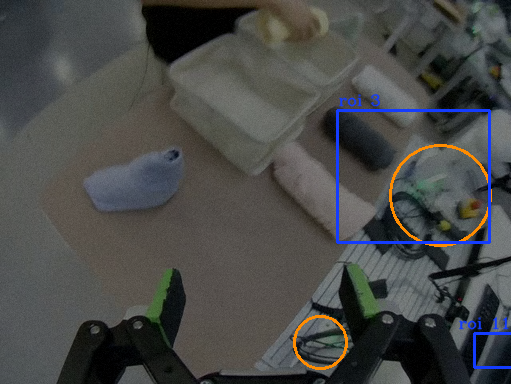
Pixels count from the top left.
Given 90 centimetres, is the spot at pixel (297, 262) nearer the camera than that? yes
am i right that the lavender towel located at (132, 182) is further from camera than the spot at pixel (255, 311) no
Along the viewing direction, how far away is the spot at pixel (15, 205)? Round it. 124 centimetres
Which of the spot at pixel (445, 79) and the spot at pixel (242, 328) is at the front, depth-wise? the spot at pixel (242, 328)
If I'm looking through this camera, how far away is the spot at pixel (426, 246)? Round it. 84 centimetres
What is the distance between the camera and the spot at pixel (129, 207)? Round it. 54 centimetres
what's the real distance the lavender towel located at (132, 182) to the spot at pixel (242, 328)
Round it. 35 centimetres
